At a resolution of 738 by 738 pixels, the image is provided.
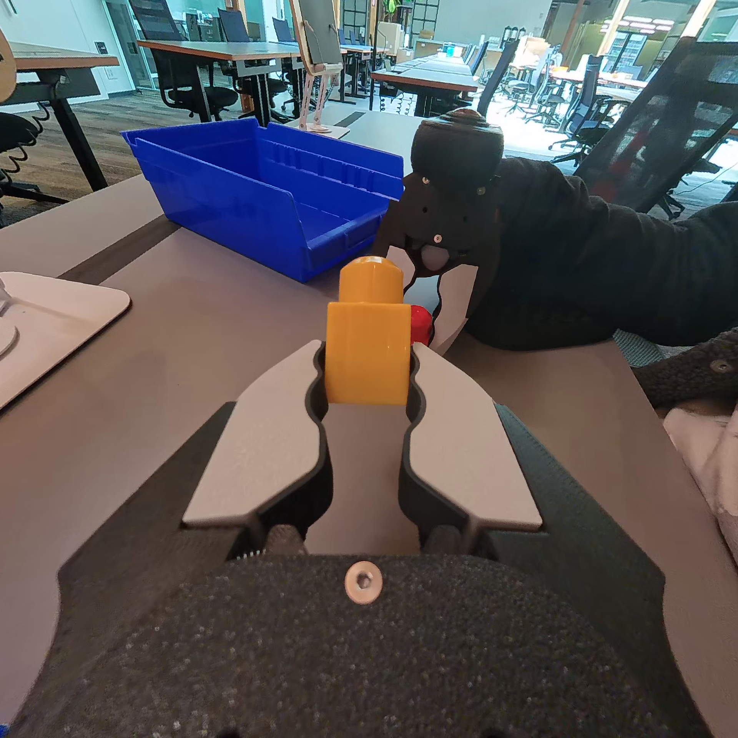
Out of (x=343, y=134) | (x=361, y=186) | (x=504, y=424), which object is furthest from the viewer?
(x=343, y=134)

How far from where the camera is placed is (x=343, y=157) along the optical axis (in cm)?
45.4

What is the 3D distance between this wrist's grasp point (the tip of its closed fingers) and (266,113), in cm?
446.6

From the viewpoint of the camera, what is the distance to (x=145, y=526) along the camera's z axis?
0.196 ft

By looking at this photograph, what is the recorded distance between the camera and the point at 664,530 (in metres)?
0.20

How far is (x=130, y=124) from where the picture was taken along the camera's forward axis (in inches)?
139.06

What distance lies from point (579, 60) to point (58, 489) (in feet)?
25.01

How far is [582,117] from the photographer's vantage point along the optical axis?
3417 millimetres

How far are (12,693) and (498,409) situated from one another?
231 millimetres

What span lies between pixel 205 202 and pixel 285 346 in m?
0.23

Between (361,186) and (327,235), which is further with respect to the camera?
(361,186)

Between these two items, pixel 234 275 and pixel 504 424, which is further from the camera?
pixel 234 275

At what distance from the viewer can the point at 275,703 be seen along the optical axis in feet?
0.12

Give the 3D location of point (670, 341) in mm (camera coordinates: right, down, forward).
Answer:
(332, -30, 341)

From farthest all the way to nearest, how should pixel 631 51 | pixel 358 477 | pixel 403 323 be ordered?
pixel 631 51 → pixel 358 477 → pixel 403 323

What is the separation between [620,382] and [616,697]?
33.5cm

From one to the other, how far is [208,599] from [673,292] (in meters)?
0.43

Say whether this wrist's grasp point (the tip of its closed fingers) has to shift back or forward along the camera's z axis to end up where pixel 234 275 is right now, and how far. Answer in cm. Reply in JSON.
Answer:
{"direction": "forward", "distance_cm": 22.3}

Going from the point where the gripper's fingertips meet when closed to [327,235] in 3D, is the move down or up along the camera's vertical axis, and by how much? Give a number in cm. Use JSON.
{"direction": "up", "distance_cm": 14.0}

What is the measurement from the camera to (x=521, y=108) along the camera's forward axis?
4979mm

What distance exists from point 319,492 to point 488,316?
298mm

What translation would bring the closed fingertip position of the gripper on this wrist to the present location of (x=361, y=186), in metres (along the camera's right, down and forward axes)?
(-0.011, -0.261, 0.317)

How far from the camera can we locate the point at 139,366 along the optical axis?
260mm

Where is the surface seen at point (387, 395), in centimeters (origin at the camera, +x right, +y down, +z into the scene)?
(0.7, 1.0, 11.5)

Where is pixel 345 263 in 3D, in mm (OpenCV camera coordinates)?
(-31, -140, 410)

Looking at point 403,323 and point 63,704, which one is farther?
point 403,323

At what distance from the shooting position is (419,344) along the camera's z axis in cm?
12.3
